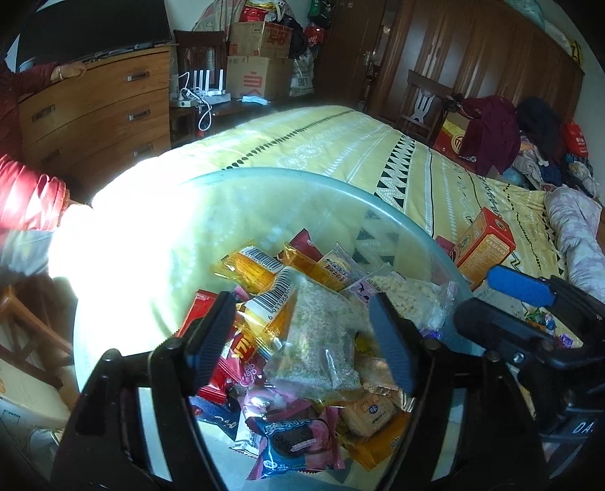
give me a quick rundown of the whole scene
A gripper is over a translucent bowl full of wrapped snacks, in what looks like a bedroom. Behind the bowl is a bed with a yellow patterned cover, with a wooden dresser and cardboard boxes further back. Someone in red is partly visible on the left, and clothes are piled up on the right.
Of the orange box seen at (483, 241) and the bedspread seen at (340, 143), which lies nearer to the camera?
The orange box.
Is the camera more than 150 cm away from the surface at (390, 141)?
No.
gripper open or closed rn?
It's open, with a clear gap between the two fingers.
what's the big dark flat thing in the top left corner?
a TV or monitor screen
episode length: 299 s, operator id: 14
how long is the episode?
299 s
